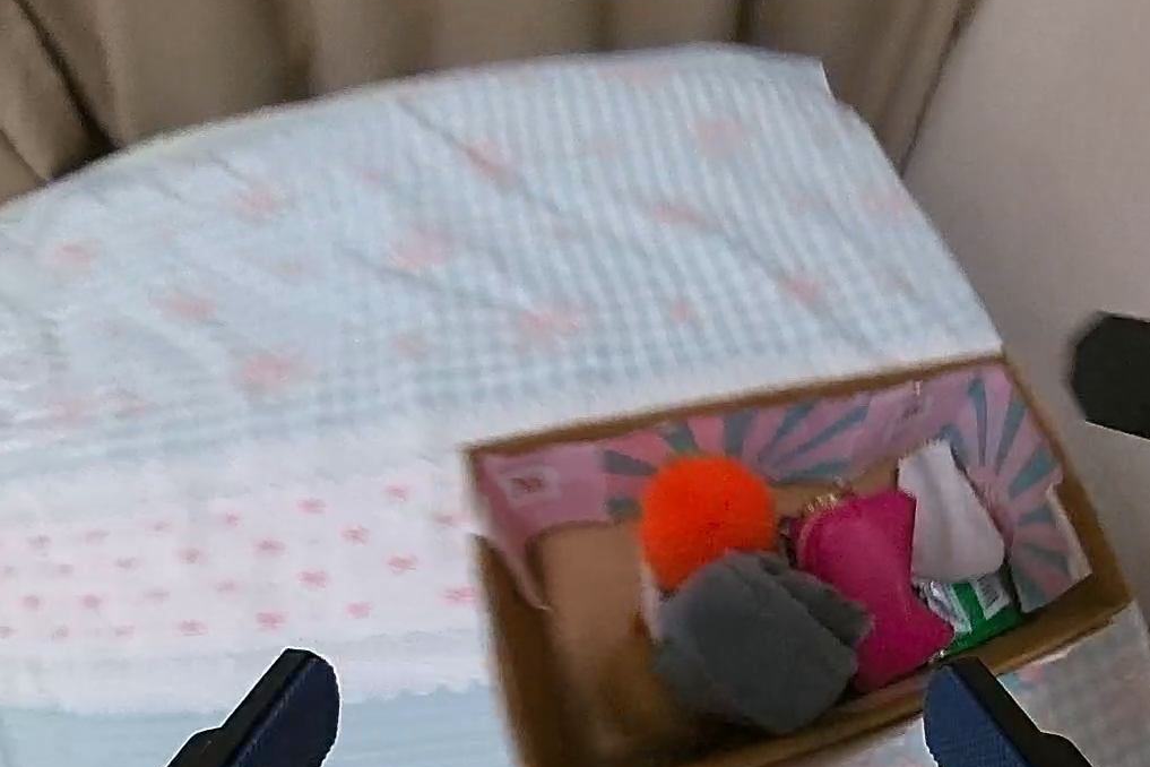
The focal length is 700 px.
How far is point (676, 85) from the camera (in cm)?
57.4
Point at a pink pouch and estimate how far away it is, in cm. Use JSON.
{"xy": [879, 583], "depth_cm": 34.0}
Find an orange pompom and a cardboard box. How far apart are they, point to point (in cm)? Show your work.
Orange pompom: at (708, 508), depth ≈ 34.2 cm
Cardboard box: at (590, 763), depth ≈ 35.0 cm
Gap across the image ≈ 15.0 cm
Depth gap = 35.0 - 34.2 = 0.8 cm
Straight-line distance = √(gap across the image² + depth gap²) = √(15.0² + 0.8²) = 15.0 cm
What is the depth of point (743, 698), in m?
0.28
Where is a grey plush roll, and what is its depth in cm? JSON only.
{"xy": [751, 654], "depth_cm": 29.0}
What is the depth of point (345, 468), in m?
0.43
